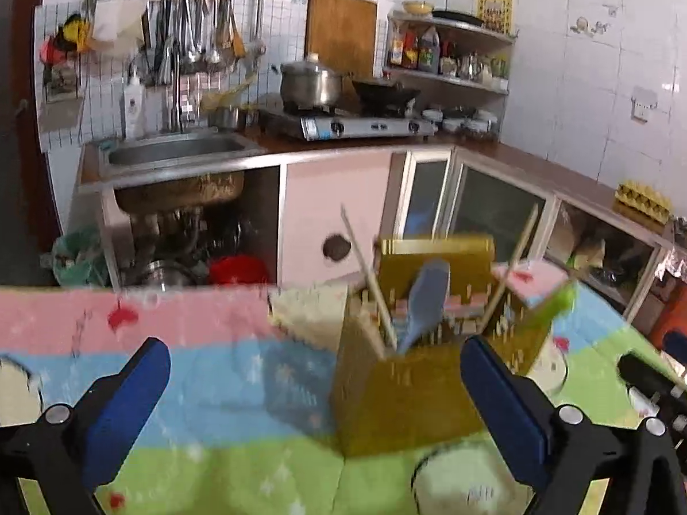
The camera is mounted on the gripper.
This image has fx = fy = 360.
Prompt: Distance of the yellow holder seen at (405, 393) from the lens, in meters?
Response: The depth is 0.220 m.

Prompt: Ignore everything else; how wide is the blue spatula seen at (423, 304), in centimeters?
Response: Something like 2.8 cm.

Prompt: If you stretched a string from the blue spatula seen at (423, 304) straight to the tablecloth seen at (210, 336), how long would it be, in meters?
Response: I'd say 0.228 m.

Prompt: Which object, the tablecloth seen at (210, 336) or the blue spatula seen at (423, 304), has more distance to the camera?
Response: I'd go with the tablecloth.

